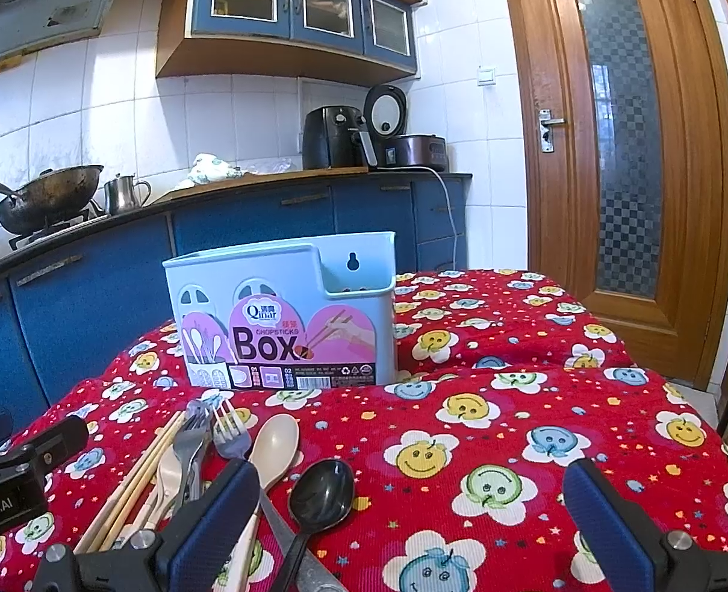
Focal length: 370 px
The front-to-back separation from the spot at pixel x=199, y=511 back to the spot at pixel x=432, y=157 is 1371 mm.
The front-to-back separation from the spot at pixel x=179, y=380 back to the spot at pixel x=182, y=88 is 745 mm.
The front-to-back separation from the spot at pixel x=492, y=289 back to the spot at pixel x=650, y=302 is 643 mm.
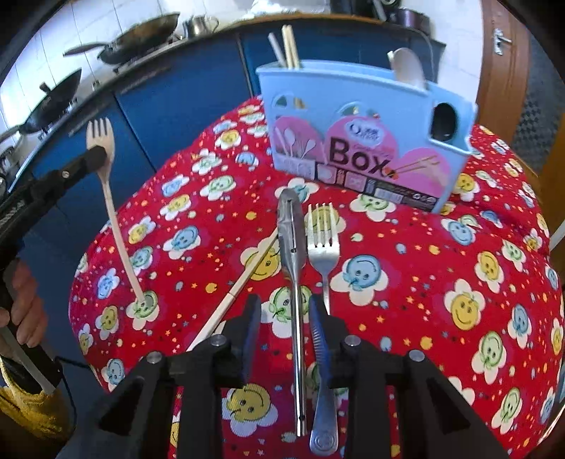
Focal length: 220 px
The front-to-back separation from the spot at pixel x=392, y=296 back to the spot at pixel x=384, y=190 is 46 mm.
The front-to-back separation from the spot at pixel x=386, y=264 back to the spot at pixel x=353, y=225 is 24 mm.
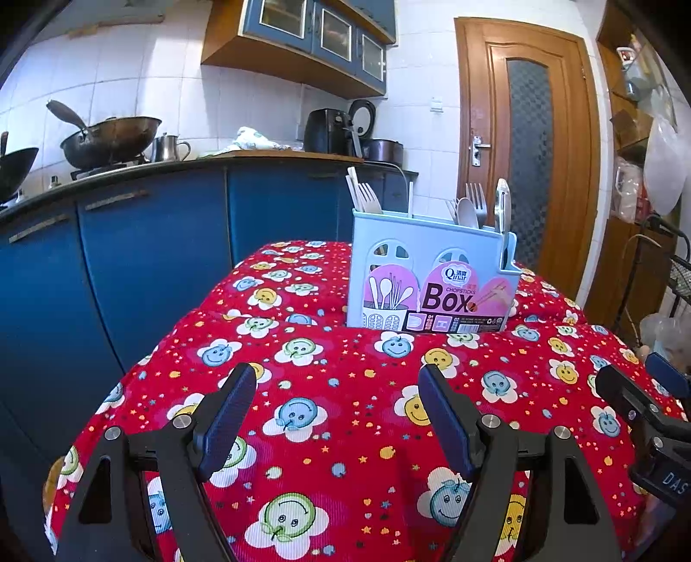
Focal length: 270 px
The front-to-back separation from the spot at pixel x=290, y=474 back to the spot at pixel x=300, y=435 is 26 mm.
